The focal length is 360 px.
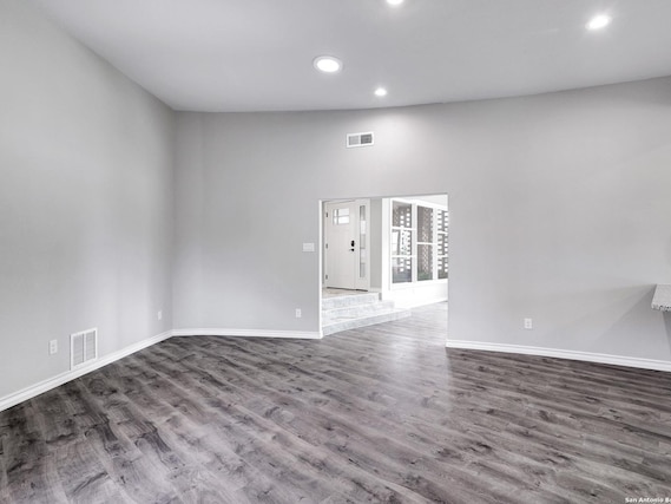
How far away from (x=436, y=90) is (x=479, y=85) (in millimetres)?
449

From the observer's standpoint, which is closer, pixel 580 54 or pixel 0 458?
pixel 0 458

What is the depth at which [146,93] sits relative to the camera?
4.35 metres

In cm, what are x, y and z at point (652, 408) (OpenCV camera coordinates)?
(238, 118, 260)

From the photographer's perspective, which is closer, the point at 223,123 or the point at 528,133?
the point at 528,133

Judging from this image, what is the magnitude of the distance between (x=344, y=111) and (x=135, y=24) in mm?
2472

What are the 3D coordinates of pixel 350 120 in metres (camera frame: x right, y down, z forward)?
(0.21, -1.72, 4.71)

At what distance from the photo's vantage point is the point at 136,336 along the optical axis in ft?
13.9

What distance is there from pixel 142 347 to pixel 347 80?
3830 mm

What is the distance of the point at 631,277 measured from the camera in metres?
3.58

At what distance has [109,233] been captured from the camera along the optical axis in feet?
12.4

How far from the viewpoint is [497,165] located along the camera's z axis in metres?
4.15

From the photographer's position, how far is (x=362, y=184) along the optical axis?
469cm

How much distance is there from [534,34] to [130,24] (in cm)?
334

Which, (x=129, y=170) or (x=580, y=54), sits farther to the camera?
(x=129, y=170)

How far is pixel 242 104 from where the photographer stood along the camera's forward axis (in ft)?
15.2

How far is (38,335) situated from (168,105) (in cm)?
314

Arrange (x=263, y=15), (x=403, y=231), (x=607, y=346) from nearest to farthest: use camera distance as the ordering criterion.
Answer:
1. (x=263, y=15)
2. (x=607, y=346)
3. (x=403, y=231)

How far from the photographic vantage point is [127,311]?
4079 millimetres

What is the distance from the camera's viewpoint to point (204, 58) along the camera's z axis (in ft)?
11.4

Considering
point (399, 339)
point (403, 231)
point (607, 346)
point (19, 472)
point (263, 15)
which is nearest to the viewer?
point (19, 472)

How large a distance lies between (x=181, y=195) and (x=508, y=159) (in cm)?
421

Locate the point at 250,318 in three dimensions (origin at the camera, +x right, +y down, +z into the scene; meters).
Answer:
(-1.15, 0.90, 4.94)
